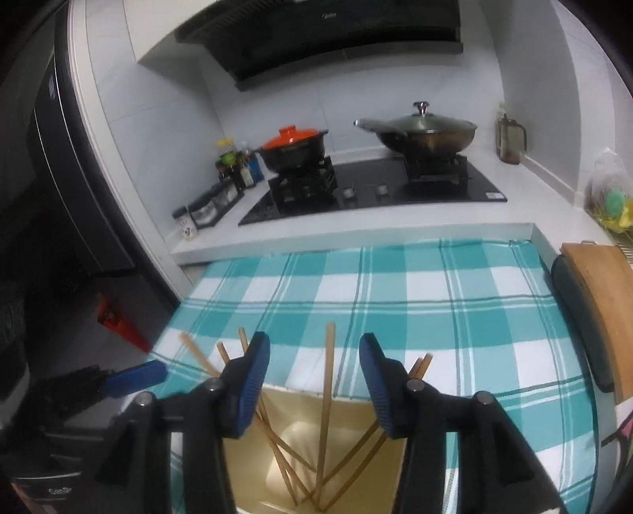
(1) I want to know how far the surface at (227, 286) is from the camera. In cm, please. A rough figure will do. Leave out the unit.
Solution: 57
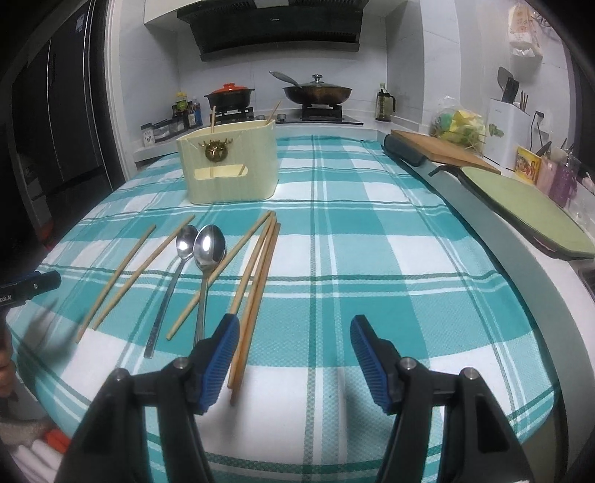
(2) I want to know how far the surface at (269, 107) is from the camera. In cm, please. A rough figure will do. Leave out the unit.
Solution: 114
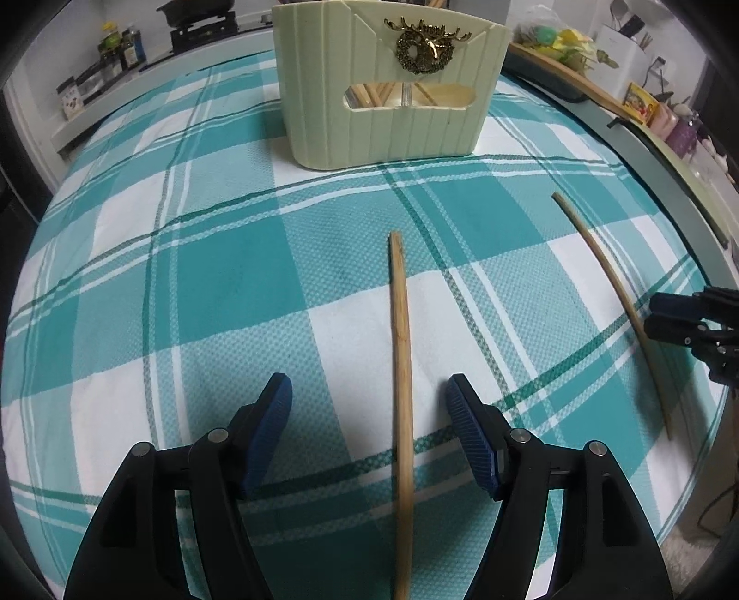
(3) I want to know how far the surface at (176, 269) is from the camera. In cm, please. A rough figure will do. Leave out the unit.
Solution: 14
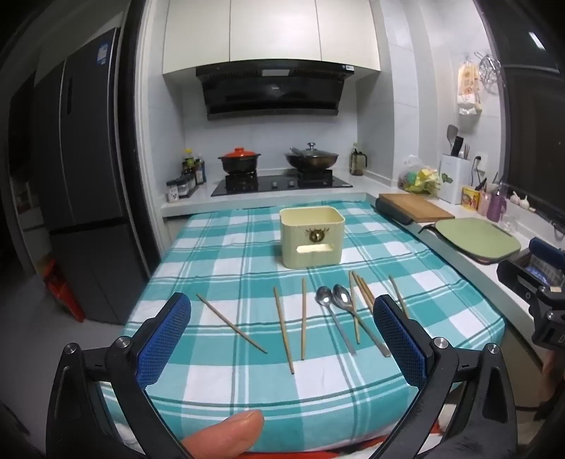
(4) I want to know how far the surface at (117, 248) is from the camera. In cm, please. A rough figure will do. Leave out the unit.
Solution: 93
